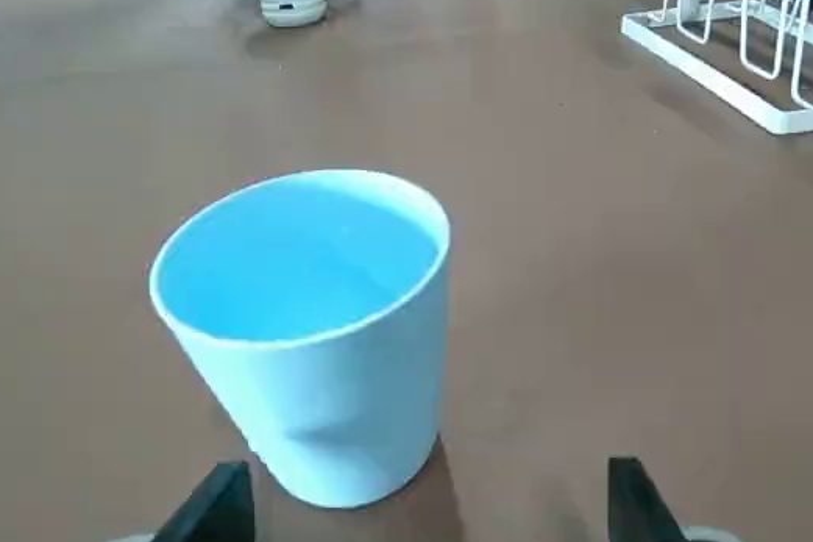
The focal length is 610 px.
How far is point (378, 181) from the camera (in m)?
0.180
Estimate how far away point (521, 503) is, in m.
0.188
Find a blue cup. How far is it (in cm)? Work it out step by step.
Location: (298, 289)
Edges: (249, 187), (430, 449)
Size in the image = √((430 − 249)² + (449 − 187)²) = 318 px
Physical size ≈ 9.9 cm
Distance = focal length × physical size / size in the image = 610 × 9.9 / 318 = 19.0 cm
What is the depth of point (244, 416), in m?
0.156
